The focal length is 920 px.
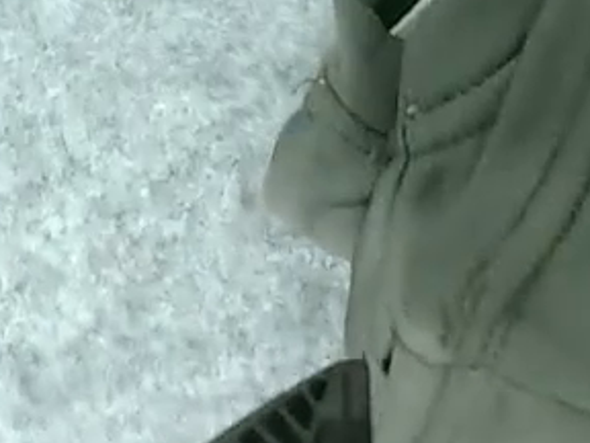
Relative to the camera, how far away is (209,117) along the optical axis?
20.6 cm

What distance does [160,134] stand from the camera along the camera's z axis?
0.687 feet

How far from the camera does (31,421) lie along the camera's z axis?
0.749ft

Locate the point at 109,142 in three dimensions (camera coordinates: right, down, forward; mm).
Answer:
(-40, -17, 213)

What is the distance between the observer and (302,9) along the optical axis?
197mm

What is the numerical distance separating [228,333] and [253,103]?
0.170 ft

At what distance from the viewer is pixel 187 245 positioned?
0.212 meters

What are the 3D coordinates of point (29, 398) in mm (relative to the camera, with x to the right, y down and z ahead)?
(-61, 42, 228)

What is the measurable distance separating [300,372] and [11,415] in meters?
0.071

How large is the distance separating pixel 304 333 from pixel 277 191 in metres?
0.033

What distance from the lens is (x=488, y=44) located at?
167 millimetres

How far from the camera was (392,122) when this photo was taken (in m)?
0.181

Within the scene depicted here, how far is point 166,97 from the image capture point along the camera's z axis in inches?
8.18

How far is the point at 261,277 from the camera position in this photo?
8.22 inches

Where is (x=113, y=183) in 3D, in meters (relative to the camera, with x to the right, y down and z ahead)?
(-0.040, -0.008, 0.214)
